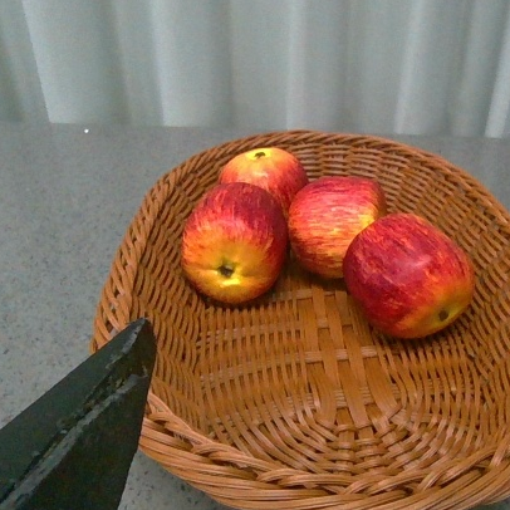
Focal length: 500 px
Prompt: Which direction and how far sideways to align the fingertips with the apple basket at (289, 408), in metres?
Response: Roughly 0.020 m left.

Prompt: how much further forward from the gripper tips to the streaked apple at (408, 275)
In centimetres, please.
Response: About 13.6 cm, forward only.

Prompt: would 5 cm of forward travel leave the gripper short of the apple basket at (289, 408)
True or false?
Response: True.

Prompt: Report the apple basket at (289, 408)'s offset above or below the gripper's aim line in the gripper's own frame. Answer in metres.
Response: It's 0.138 m down.

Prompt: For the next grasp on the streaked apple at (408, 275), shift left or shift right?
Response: Should be right.

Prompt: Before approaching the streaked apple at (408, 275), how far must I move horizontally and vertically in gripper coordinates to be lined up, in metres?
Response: Go 0.042 m right and 0.087 m down.

